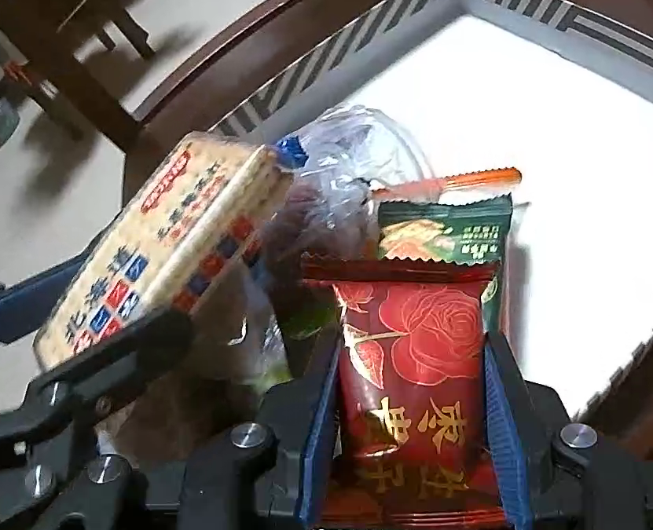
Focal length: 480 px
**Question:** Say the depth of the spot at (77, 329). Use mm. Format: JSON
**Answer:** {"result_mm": 145}

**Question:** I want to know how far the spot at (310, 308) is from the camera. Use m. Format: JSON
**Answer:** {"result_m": 0.177}

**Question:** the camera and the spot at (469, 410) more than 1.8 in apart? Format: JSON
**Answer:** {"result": true}

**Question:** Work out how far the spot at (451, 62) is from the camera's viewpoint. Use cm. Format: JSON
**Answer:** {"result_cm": 25.2}

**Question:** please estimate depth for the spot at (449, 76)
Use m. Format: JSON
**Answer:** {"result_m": 0.247}

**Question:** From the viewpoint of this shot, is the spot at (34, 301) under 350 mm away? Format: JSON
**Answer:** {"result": true}

